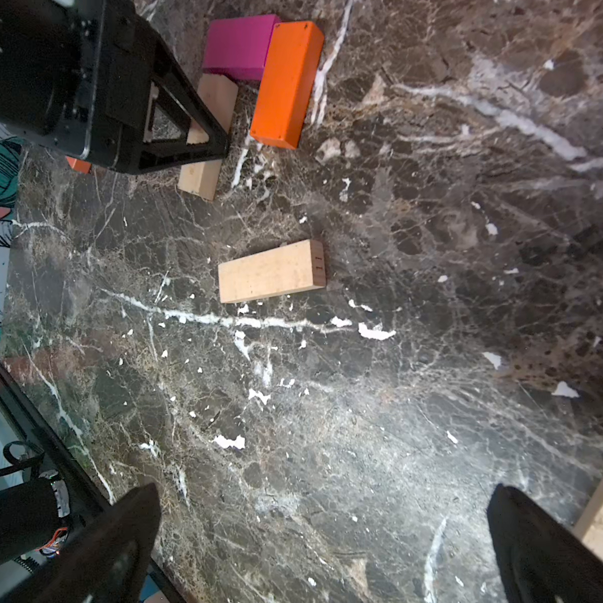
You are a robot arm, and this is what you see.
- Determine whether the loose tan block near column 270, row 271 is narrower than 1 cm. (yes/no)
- no
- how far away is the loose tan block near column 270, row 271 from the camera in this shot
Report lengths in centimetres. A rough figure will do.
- From where the picture was taken, the loose tan block near column 270, row 271 is about 20 cm away.
